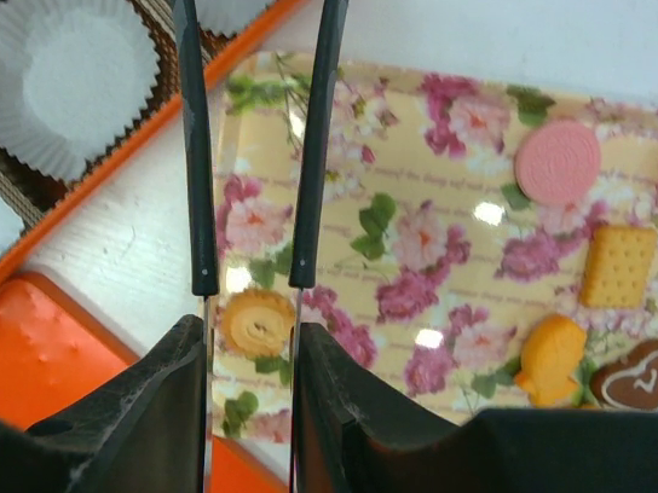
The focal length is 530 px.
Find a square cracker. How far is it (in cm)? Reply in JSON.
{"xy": [619, 267], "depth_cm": 28.5}
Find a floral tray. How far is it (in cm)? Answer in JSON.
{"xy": [429, 232], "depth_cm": 28.7}
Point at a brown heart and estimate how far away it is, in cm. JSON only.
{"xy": [641, 383], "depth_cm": 30.7}
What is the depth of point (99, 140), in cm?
26.5
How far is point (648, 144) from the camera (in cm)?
27.7
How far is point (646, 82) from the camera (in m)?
0.270
